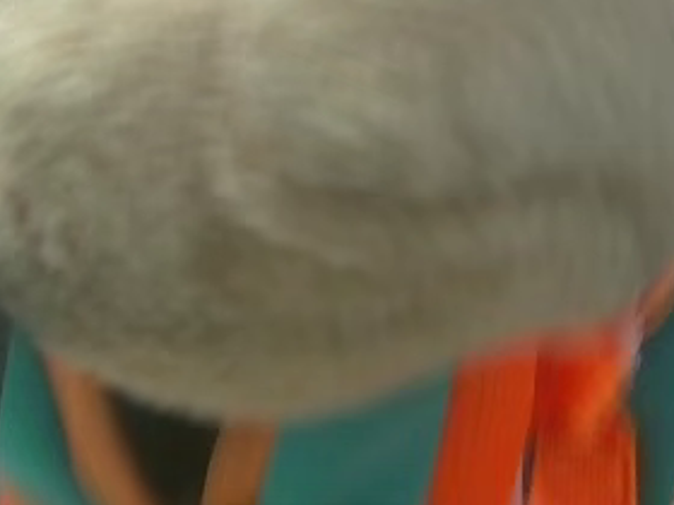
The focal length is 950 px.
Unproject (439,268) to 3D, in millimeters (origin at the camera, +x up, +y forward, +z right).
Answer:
(-1, 76, 8)

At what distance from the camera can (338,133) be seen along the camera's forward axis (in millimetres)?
68

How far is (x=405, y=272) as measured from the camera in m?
0.075

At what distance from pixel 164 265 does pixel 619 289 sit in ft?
0.136

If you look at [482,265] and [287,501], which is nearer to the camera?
[482,265]

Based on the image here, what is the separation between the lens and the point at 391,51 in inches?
2.69

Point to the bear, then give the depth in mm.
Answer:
[294, 66], 67 mm

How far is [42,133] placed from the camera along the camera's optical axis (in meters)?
0.071

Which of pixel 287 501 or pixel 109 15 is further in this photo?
pixel 287 501

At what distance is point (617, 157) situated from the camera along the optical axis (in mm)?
80

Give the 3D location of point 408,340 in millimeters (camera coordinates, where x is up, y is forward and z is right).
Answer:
(-7, 80, 6)

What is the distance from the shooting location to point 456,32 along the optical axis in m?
0.070

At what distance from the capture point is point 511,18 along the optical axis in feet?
0.233

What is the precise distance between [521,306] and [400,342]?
0.011 meters

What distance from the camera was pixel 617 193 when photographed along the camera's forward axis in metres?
0.082

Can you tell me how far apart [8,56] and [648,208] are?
0.056 metres
